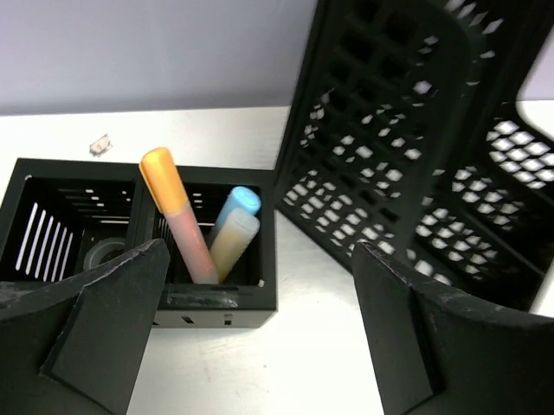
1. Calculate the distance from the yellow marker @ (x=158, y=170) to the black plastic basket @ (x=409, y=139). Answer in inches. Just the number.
6.1
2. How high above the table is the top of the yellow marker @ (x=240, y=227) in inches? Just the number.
5.2
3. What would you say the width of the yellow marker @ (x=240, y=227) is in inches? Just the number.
0.9
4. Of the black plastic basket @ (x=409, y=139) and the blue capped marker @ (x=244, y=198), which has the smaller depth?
black plastic basket
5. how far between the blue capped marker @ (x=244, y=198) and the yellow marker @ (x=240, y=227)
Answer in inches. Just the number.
0.9
